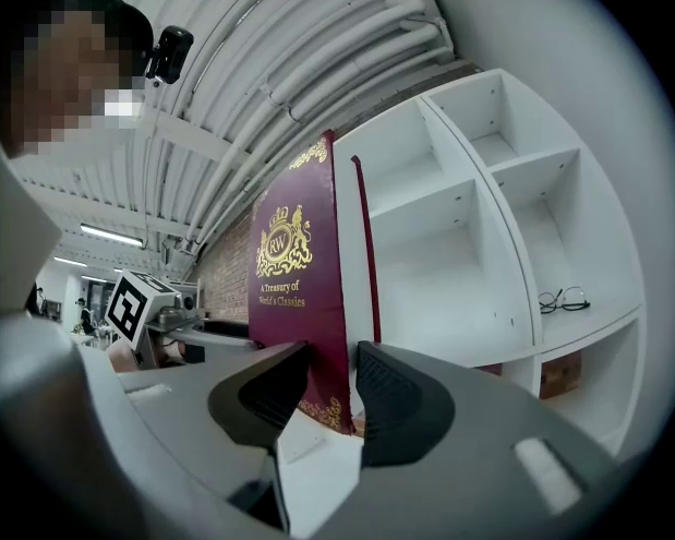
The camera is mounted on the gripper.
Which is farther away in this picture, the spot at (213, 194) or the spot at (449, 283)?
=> The spot at (213, 194)
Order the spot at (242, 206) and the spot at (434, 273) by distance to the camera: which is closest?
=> The spot at (434, 273)
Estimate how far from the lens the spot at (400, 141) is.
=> 44cm
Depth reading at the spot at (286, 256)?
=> 13cm
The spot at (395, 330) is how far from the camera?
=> 51cm
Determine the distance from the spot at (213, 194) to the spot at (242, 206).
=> 37cm
